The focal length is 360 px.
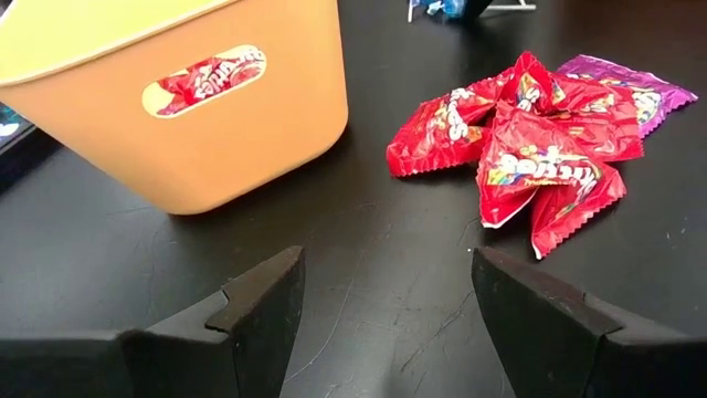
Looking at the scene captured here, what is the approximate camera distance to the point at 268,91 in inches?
7.61

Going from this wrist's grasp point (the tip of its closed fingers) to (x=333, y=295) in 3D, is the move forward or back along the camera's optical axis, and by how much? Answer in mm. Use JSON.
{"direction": "forward", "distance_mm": 78}

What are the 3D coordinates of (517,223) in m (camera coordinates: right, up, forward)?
(0.086, -0.011, 0.191)

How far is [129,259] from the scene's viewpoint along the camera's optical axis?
0.779 ft

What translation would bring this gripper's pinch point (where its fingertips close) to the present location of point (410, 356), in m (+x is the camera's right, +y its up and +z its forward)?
(0.014, -0.050, 0.051)

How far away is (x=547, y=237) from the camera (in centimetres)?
17.3

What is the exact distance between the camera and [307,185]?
244 mm

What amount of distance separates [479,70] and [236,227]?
0.221 metres

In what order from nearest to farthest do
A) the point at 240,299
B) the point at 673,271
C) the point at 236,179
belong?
the point at 240,299, the point at 673,271, the point at 236,179

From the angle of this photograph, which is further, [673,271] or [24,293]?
[24,293]

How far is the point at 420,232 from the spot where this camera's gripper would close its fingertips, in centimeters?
9.5

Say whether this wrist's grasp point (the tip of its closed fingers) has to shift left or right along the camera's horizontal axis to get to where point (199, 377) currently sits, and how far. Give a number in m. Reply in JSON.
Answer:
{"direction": "left", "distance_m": 0.032}

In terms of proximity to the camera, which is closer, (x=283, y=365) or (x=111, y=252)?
(x=283, y=365)

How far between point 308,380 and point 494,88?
0.677 feet

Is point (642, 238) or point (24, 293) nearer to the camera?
point (642, 238)

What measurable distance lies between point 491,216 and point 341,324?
9.2 centimetres

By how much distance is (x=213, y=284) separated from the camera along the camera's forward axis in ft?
0.686

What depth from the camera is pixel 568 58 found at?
271 mm

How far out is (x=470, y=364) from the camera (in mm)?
154

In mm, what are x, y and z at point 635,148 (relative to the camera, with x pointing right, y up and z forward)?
(151, 29, 192)

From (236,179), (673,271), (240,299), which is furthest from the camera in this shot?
(236,179)

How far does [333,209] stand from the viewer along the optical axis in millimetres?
226

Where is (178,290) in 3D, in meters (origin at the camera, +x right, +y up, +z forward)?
(-0.107, -0.052, 0.212)

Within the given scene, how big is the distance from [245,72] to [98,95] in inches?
5.98

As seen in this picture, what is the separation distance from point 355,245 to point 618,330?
0.152 metres

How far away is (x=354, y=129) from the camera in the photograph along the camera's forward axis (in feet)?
0.889

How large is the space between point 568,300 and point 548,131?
0.141 meters
